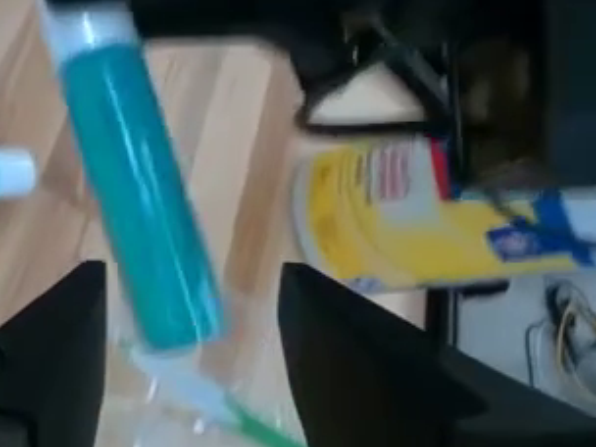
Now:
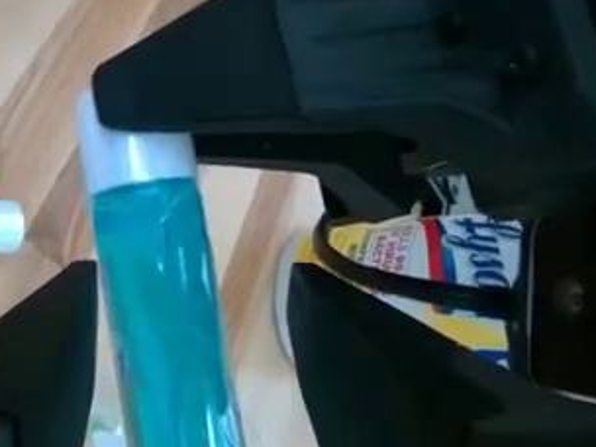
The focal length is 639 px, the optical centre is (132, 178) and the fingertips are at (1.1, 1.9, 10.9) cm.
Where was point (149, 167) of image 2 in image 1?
[97, 40]
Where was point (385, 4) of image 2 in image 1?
out of view
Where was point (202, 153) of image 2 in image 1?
[147, 30]
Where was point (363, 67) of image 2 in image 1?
out of view
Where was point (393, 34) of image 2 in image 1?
out of view
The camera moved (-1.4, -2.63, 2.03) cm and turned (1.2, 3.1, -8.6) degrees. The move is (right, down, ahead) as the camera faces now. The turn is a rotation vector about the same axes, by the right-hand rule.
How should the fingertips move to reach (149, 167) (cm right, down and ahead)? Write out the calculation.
Same point in image 1: (97, 40)
Lens distortion: small
Without the rotation = (97, 40) rotated by (-1.2, -3.1, 8.6) degrees = (83, 47)
Disparity in y = 47 - 167 = -120 px
Pixels from centre = 47 - 178 = -131 px
Depth = (focal length × move down - pixels from centre × move ahead) / disparity = (639 × (-2.63) - (-131) × 2.03) / (-120) = (-1680.57 - (-265.93)) / (-120) = -1414.64 / (-120) = 11.8 cm
Right of the camera = (x - centre x) × depth / focal length = (149 - 132) × 11.8 / 639 = 0.3 cm
Down from the camera = (y - centre y) × depth / focal length = (167 - 178) × 11.8 / 639 = -0.2 cm
Offset = (right, down, depth) - fingertips = (0.3, -0.2, 11.8) - (1.1, 1.9, 10.9) = (-0.8, -2.1, 0.9) cm
Between the fingers? no
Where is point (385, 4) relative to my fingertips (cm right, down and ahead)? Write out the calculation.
Same point in image 1: out of view, so can't triangulate
Estimated depth ≈ 11.2 cm
Right of the camera = (x - centre x) × depth / focal length = (385 - 132) × 11.2 / 639 = 4.4 cm
Down from the camera = (y - centre y) × depth / focal length = (4 - 178) × 11.2 / 639 = -3.0 cm
Offset = (right, down, depth) - fingertips = (4.4, -3.0, 11.2) - (1.1, 1.9, 10.9) = (3.3, -4.9, 0.3) cm
Between the fingers? no
